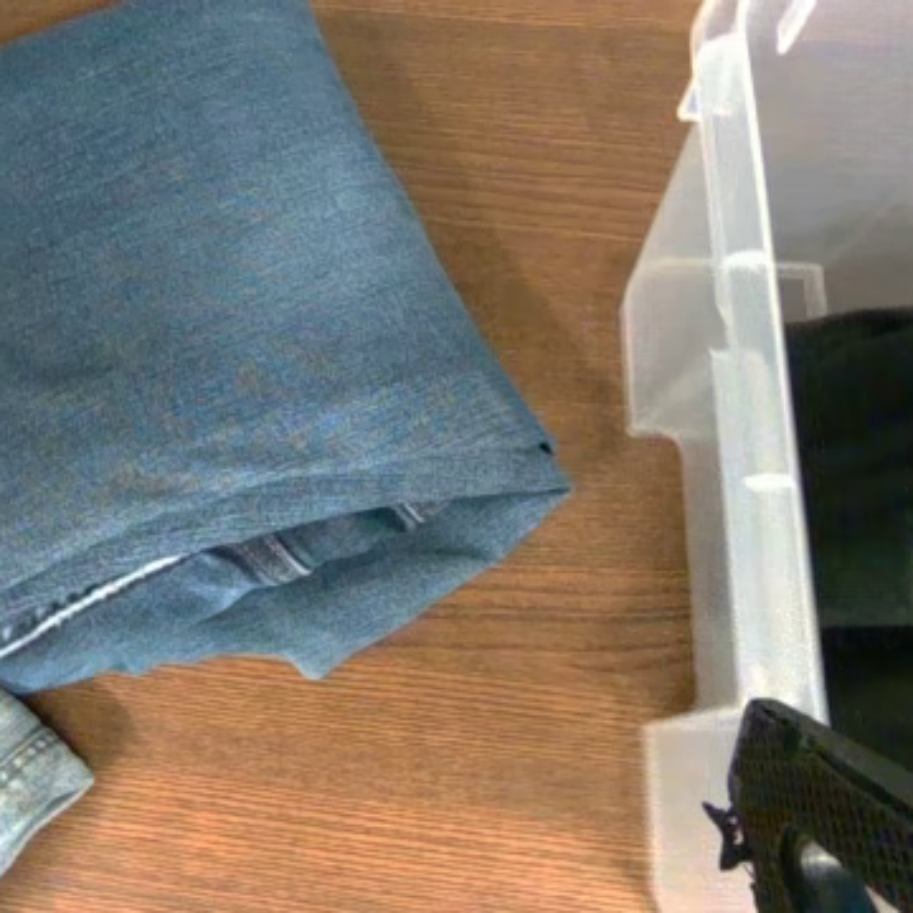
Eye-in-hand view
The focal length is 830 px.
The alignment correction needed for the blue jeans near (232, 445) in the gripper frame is 3.3 cm left and 3.5 cm down.
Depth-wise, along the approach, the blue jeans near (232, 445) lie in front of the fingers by 15.7 cm.
